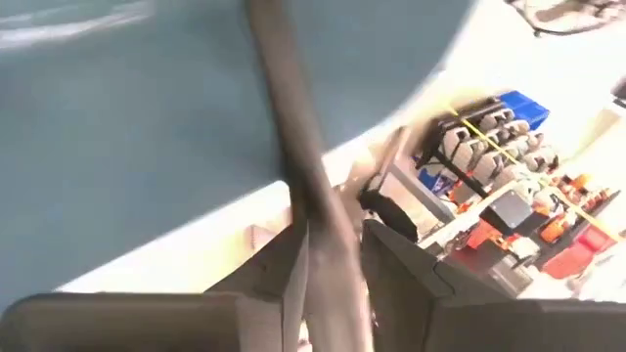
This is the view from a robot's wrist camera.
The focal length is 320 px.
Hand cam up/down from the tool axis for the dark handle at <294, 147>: up
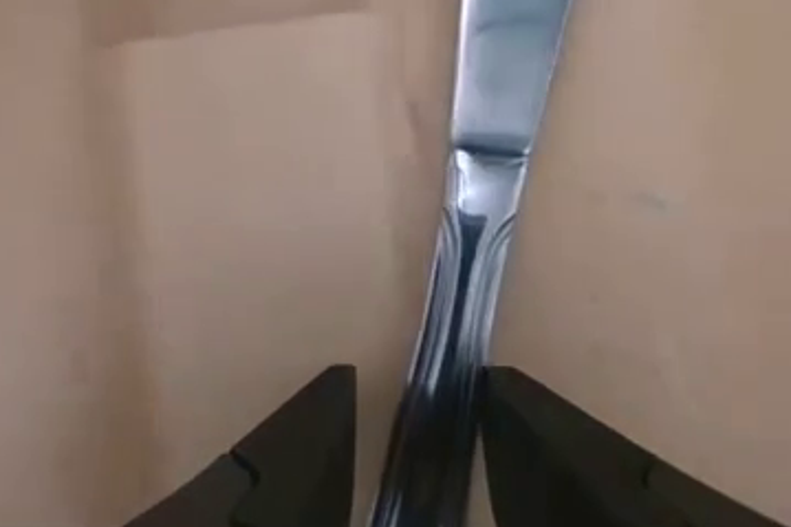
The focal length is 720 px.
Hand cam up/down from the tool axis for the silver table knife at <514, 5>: up
